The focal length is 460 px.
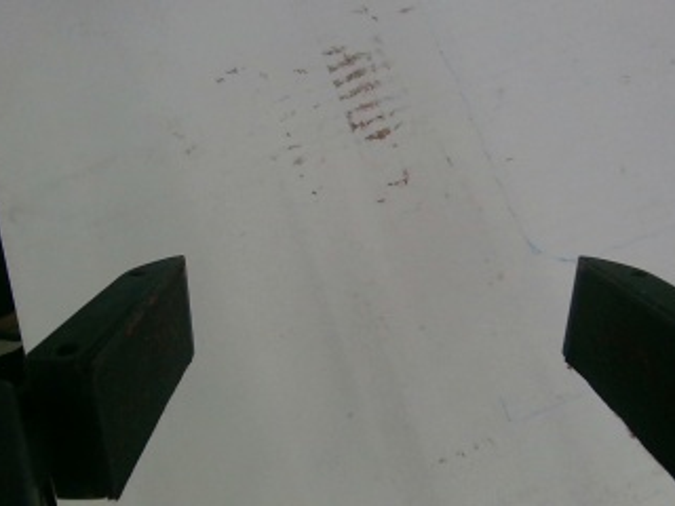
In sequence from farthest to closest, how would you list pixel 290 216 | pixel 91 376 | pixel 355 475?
1. pixel 290 216
2. pixel 355 475
3. pixel 91 376

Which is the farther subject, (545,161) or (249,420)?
(545,161)

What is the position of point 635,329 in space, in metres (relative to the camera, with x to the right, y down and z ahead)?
(0.051, 0.013, 0.078)

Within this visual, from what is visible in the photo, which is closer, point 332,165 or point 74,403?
point 74,403

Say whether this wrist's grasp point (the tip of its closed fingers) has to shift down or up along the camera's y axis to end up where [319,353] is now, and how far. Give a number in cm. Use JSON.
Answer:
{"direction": "down", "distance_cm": 5.2}

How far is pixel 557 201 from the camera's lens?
11.50 inches

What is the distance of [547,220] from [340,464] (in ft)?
0.636

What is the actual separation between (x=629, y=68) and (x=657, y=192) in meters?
0.090

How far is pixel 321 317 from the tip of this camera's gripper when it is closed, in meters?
0.163

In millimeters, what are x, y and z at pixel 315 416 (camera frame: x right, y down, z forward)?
(-13, 93, 261)

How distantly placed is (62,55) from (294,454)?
0.292 meters

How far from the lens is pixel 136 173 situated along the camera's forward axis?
28.4 cm

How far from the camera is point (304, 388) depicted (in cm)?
26.3

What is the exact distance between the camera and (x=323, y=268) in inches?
10.91

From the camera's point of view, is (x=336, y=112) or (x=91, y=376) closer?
(x=91, y=376)

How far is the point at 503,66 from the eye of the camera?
309mm

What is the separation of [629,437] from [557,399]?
1.81 inches

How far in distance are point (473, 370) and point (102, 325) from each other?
238 millimetres

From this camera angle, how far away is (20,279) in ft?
0.882

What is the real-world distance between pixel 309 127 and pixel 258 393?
166 millimetres

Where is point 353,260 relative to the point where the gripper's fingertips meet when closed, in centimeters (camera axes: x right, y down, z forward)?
(0.1, -0.2, 16.6)

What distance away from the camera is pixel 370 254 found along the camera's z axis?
0.280 meters

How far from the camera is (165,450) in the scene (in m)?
0.254

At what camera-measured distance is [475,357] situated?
27.1 cm

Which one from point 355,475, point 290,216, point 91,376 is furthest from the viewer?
point 290,216

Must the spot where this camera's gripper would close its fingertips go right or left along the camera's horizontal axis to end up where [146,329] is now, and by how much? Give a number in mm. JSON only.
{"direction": "left", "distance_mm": 40}

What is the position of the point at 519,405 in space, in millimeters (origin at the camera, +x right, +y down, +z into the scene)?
(106, 89, 266)
